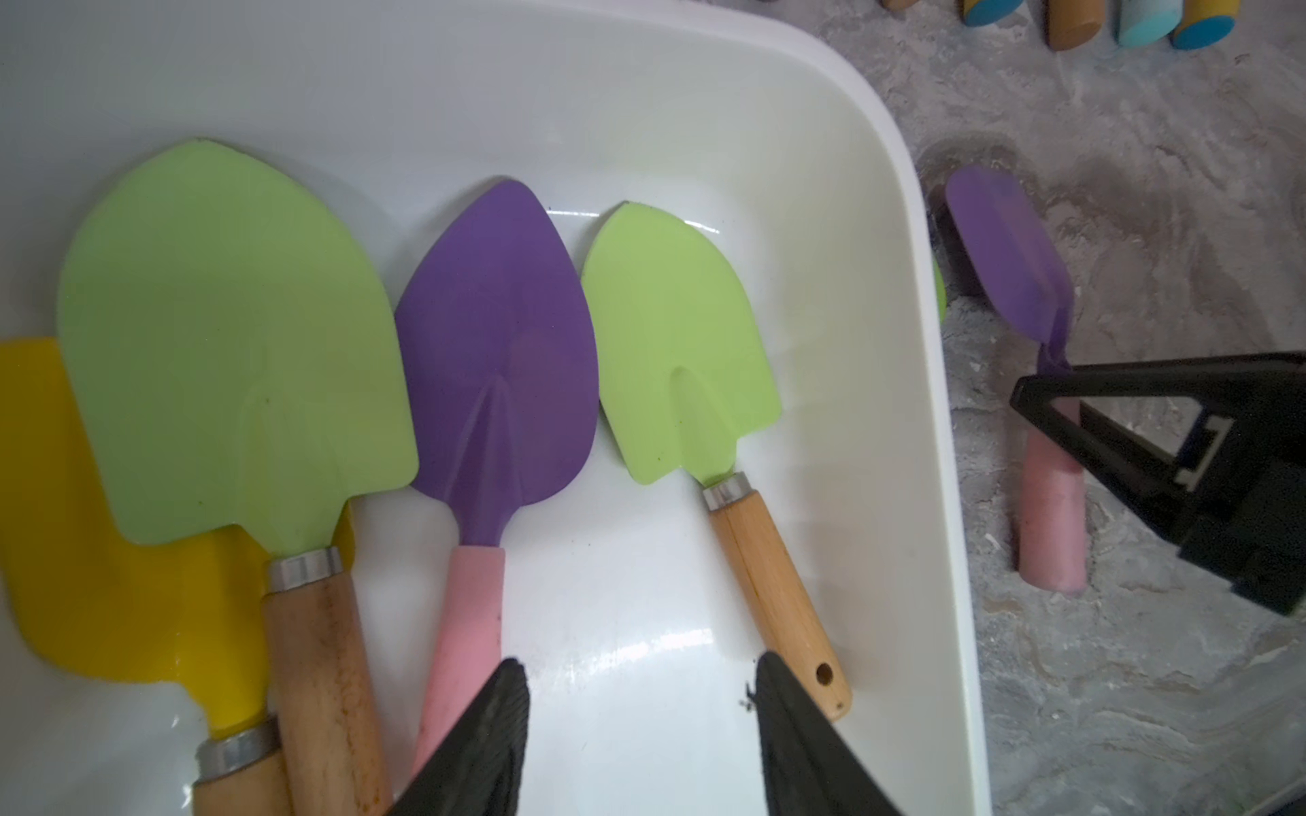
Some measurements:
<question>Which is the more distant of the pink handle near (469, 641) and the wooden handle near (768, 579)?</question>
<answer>The wooden handle.</answer>
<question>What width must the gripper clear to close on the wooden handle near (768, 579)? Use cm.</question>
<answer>2.1 cm.</answer>
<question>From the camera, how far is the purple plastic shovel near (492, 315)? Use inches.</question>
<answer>5.8 in.</answer>
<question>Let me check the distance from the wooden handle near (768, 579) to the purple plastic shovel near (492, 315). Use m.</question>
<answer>0.128 m.</answer>
